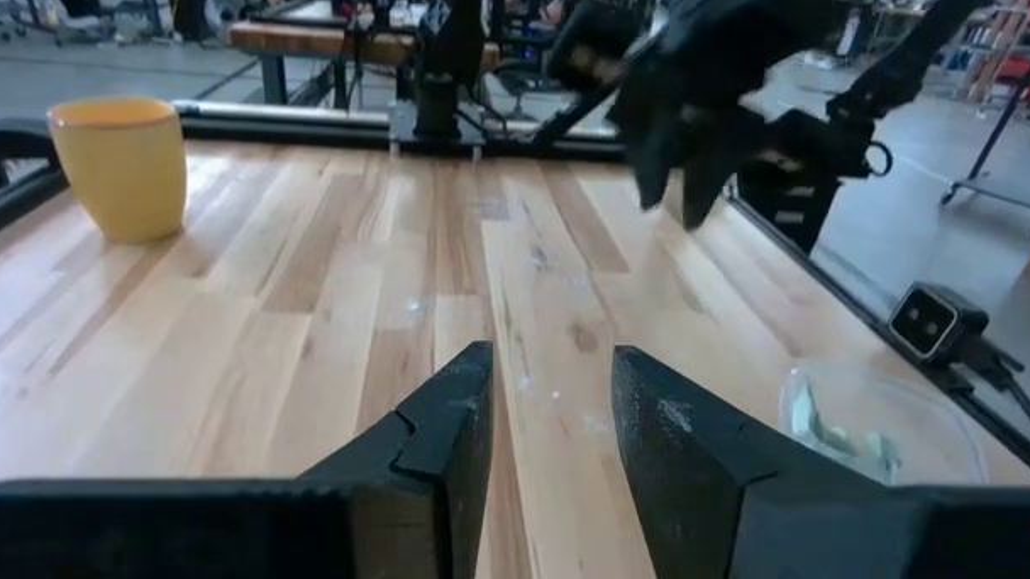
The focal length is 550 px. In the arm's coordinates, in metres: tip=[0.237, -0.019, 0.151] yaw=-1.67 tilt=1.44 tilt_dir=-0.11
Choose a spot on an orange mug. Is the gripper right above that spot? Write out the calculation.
Orange mug: pixel (117, 132)
Where the gripper would land: below the image
Gap right in the image ≈ -0.304 m
Gap up in the image ≈ 0.325 m
Image right, in the arm's axes = (cos(yaw), sin(yaw)) = (cos(-1.67), sin(-1.67)) = (-0.099, -0.995)
Image up, in the arm's axes = (-sin(yaw), cos(yaw)) = (0.995, -0.099)
Move = gap right × image right + gap up × image up = -0.304 × (-0.099, -0.995) + 0.325 × (0.995, -0.099) = (0.353, 0.270) m
Target = tip + move = (0.237, -0.019) + (0.353, 0.270) = (0.590, 0.251) m
Distance to move = √(0.353² + 0.270²) = 0.444 m
Lined up (within 0.02 m)? 0.444 ≥ 0.02, so no
